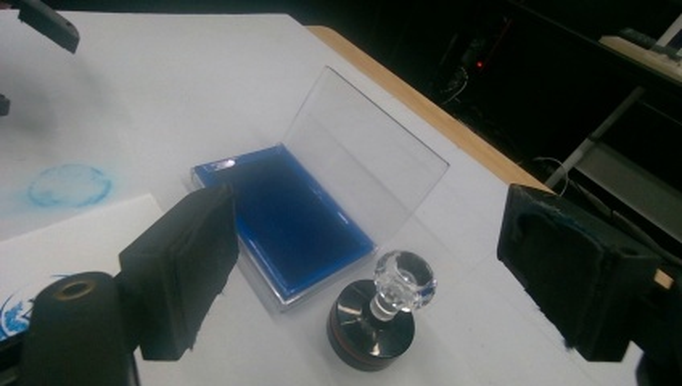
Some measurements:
Input: For the surface at (423, 312) and the stamp at (370, 316), how much farther from the camera is the first? Use centimeters. Leave out the unit.
Output: 4.6
Input: Let me know the depth of the surface at (560, 314). Use centimeters. Leave out the unit.
Output: 7.4
Input: I want to know how far the surface at (507, 333) is from the stamp at (370, 316). Use centimeters. Leave out the unit.
Output: 12.6
